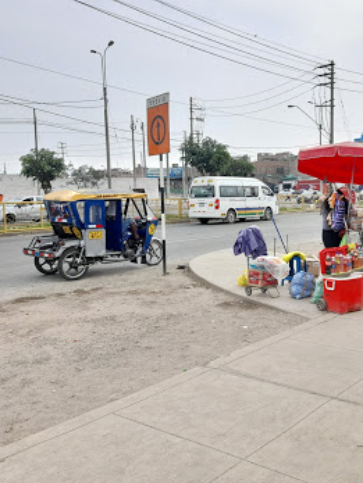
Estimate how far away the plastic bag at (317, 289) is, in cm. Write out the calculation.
Edge pixels: (322, 278), (315, 303)
Actual span: about 38.1 cm
Span in pixels = sqrt((322 - 315)^2 + (303 - 278)^2) = 26 px
Focal length: about 500 px
Depth = focal length * actual span / span in pixels = 500 * 38.1 / 26 = 732.7 cm
